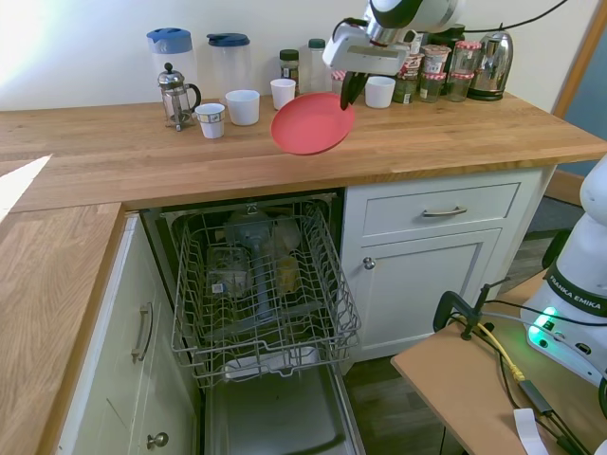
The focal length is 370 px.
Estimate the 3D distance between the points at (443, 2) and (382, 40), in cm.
14.3
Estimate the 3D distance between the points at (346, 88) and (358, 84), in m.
0.028
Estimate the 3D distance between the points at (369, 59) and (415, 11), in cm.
21.2
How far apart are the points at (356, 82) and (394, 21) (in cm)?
23.3
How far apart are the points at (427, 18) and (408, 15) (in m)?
0.049
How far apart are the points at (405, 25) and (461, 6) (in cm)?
12.7
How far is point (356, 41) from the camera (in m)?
0.701
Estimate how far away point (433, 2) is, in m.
0.560
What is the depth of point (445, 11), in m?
0.591
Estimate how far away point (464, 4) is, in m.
0.610
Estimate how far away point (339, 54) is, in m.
0.706
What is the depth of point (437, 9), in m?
0.575
